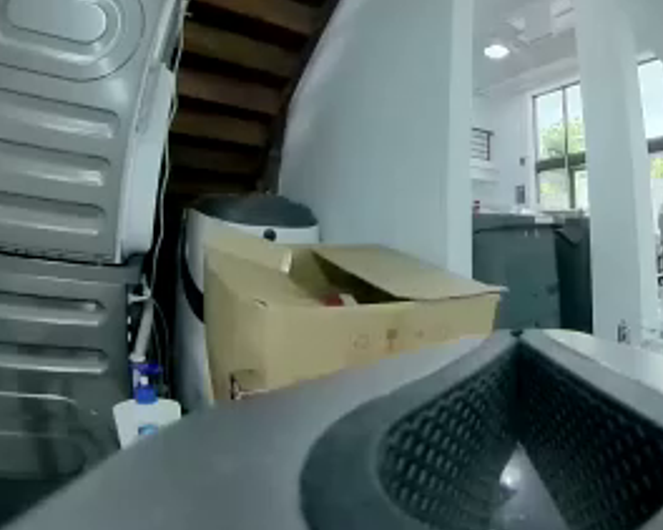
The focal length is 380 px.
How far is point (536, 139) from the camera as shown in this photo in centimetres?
366.7

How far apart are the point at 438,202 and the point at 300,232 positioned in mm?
691

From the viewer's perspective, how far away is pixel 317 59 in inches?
88.43

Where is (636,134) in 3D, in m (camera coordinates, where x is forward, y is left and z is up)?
(1.207, -1.294, 0.522)

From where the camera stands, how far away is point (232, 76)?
2098 millimetres

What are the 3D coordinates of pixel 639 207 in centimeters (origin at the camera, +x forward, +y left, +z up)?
(122.3, -125.4, 17.8)

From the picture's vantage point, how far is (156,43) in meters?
0.825

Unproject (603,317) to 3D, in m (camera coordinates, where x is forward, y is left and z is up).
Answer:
(1.425, -1.154, -0.308)

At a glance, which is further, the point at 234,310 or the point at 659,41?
the point at 659,41

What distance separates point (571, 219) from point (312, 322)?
1.467 m

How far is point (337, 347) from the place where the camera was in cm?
73.9

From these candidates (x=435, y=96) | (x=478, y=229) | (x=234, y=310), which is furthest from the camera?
(x=478, y=229)

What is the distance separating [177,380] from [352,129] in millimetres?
1278

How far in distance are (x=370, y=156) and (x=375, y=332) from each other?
96.4 cm

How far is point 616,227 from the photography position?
1.318 metres

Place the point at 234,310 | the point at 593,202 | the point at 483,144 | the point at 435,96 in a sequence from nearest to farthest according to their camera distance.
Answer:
the point at 234,310, the point at 435,96, the point at 593,202, the point at 483,144

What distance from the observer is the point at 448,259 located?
3.642 ft

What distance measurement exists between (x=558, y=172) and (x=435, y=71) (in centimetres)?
321.5

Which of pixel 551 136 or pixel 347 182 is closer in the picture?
pixel 347 182

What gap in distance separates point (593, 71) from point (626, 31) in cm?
29.5

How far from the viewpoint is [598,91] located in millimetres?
1306

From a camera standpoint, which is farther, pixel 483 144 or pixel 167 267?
pixel 483 144

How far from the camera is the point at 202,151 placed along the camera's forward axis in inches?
98.18
